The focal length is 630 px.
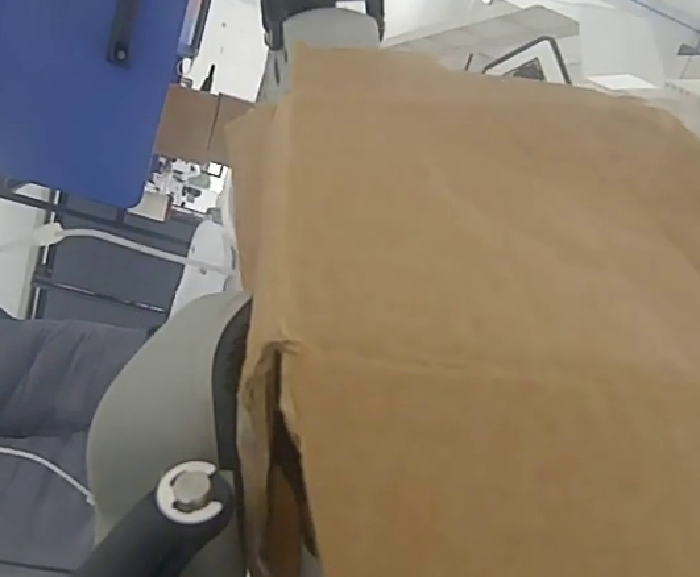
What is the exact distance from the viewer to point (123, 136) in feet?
2.07

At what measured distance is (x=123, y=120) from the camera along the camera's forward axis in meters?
0.62

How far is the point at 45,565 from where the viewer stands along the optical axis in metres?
0.74

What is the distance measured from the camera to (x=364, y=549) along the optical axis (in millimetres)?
67

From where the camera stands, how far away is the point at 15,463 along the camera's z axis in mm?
759

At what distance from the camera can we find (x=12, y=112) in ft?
1.90

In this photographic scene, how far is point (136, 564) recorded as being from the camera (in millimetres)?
74
